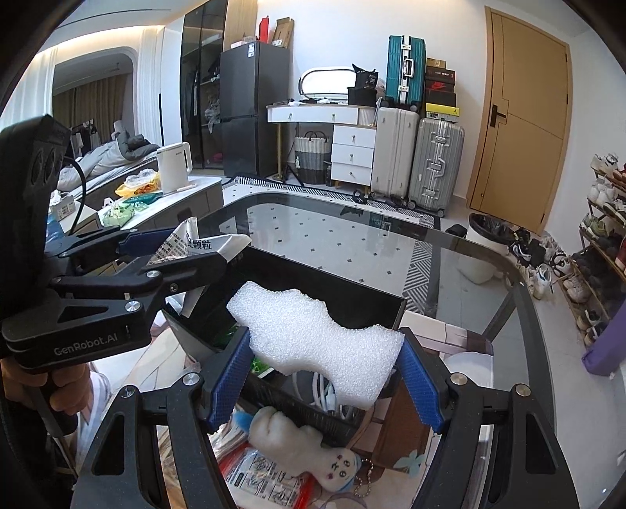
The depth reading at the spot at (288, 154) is 2.18 metres.
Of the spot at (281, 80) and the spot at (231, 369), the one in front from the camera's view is the spot at (231, 369).
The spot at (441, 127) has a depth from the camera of 1.30 metres.
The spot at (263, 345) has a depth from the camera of 0.11 metres.
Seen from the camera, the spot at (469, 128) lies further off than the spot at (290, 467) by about 1.43 metres.
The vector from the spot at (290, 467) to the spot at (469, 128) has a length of 2.37 metres.
